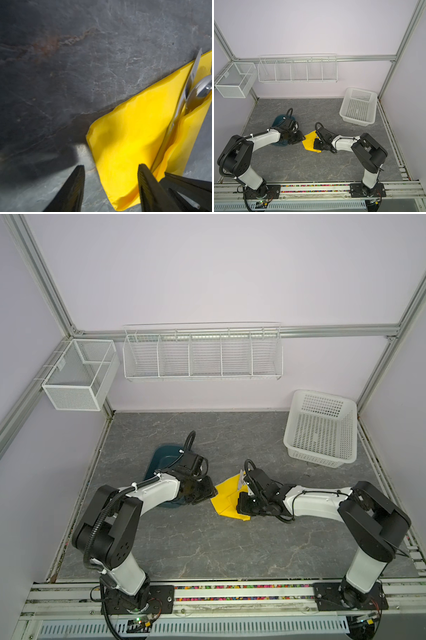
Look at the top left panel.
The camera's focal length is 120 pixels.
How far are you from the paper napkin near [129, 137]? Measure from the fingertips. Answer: 4.0 centimetres
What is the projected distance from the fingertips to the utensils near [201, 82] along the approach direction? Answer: 7.9 centimetres
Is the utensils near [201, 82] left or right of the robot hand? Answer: Right
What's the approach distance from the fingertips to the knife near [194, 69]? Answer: 8.7 centimetres
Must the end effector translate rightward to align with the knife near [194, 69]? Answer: Yes
